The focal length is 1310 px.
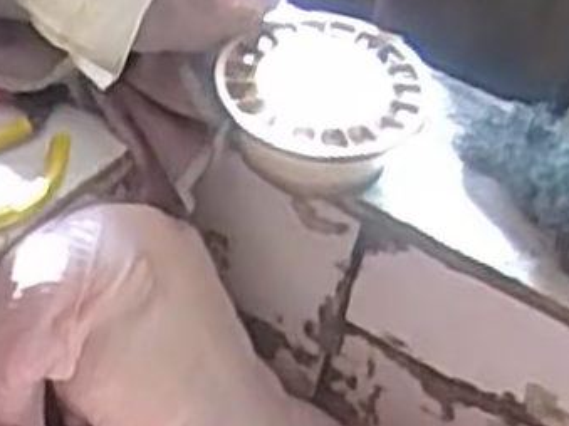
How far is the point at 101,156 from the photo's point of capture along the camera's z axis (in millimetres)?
592

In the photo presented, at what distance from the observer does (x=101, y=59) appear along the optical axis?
48.2cm

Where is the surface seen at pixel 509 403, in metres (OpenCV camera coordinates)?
(0.105, 0.089, 0.615)

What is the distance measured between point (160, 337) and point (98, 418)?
4.5 cm

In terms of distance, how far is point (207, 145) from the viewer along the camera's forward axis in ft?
1.974

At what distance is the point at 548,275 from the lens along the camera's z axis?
0.579m

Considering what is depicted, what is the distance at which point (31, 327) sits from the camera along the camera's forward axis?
1.761 ft

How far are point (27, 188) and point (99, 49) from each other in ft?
0.320

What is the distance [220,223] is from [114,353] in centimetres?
10.9

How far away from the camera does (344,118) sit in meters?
0.571

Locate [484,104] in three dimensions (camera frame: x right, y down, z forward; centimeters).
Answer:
(9.6, -5.2, 64.1)

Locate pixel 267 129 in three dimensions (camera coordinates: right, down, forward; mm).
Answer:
(-7, -35, 563)

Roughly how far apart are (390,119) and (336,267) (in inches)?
3.47

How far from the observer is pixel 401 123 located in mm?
576

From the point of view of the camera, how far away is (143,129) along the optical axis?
0.597 metres

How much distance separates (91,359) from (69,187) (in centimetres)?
7.6

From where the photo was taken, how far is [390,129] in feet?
1.884

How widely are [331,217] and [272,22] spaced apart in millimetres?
95
